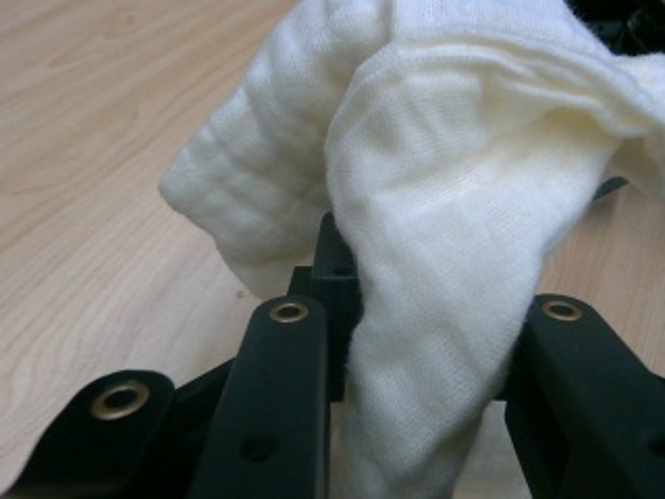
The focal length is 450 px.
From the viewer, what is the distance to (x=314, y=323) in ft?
0.24

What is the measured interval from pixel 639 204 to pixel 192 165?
0.28 metres

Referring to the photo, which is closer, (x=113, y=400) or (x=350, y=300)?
(x=113, y=400)

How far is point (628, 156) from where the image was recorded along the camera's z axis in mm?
85

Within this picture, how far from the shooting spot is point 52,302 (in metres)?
0.21

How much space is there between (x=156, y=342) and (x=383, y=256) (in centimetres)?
15.4

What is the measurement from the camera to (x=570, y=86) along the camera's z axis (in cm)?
7.4

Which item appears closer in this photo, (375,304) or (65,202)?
(375,304)

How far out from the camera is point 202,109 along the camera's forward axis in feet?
0.90

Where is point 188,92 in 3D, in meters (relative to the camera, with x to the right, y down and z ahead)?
(-0.087, -0.095, 0.281)

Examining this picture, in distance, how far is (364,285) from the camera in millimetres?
81

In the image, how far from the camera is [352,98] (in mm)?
83

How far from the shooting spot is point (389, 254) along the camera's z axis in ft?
0.25

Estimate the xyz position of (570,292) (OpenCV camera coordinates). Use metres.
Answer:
(0.130, 0.023, 0.235)

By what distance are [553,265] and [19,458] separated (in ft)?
0.84

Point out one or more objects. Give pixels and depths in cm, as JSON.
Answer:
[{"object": "cloth", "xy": [447, 208], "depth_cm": 7.7}, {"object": "bench", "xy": [55, 188], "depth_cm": 23.6}]

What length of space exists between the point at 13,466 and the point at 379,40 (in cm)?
19.4

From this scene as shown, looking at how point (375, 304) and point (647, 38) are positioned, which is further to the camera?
point (647, 38)
